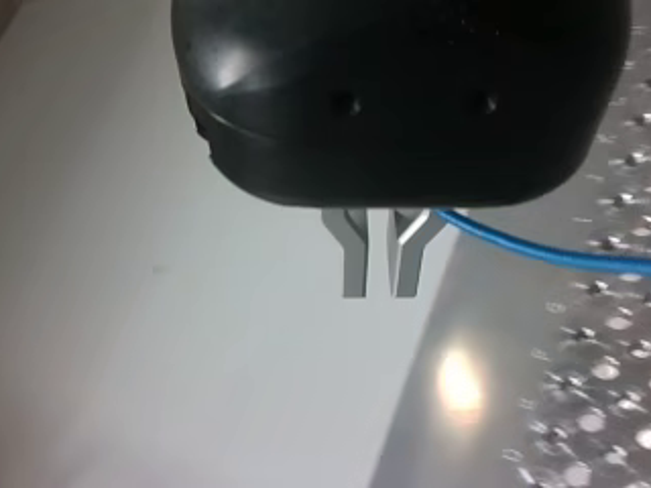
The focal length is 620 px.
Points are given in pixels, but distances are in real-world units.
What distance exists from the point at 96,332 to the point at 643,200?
49.78 inches

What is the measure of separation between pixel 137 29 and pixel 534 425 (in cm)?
182.0

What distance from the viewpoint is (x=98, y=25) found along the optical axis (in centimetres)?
190.1

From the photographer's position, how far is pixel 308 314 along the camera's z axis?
3.623 ft

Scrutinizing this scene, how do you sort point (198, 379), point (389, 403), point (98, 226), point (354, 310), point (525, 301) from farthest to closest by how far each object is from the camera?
1. point (98, 226)
2. point (198, 379)
3. point (354, 310)
4. point (389, 403)
5. point (525, 301)

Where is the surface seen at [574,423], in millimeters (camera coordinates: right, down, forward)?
(91, 66, 224)

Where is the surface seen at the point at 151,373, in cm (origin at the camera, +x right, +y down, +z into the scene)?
(-34.3, 25.5, 121.6)

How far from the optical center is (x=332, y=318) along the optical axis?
3.531 feet

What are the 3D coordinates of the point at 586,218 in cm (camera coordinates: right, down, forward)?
(10.9, -1.1, 25.7)

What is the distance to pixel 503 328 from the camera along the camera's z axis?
0.823 ft

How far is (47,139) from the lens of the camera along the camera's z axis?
1.75 m

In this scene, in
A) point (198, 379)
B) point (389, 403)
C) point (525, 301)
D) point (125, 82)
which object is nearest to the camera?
point (525, 301)

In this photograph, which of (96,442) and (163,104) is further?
(163,104)

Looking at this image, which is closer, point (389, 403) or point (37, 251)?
point (389, 403)

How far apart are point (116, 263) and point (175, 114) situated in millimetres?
400

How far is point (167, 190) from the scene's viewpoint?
1.43m

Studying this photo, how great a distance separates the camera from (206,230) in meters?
1.31

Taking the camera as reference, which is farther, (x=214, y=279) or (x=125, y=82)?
(x=125, y=82)

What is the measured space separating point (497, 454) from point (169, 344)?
1.07 m

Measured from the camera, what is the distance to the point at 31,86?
1.91 m

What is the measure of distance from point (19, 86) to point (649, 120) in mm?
2042

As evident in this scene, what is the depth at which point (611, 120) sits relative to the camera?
0.27m

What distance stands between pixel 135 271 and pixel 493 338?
47.68 inches
